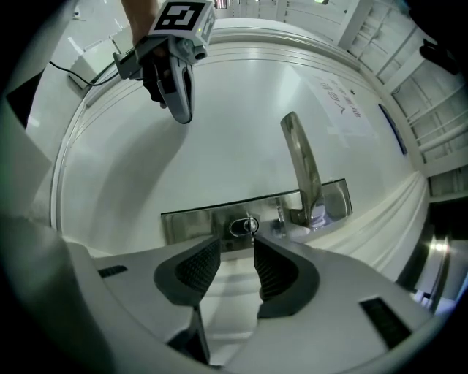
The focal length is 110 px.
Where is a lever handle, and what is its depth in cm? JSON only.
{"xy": [300, 165], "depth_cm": 10.6}
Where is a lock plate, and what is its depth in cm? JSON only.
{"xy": [191, 221], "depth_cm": 15.0}
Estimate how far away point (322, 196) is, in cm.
9.2
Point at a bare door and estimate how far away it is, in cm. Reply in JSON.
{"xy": [140, 168], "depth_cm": 17.3}
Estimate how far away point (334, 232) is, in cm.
13.9
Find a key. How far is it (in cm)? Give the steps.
Location: (245, 226)
Opposite edges: (229, 231), (258, 222)
Size in the image = √((258 - 229)² + (231 - 222)²) = 30 px
Physical size ≈ 4.1 cm
Depth = focal length · physical size / size in the image = 110 · 4.1 / 30 = 15.0 cm
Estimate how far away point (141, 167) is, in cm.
17.3
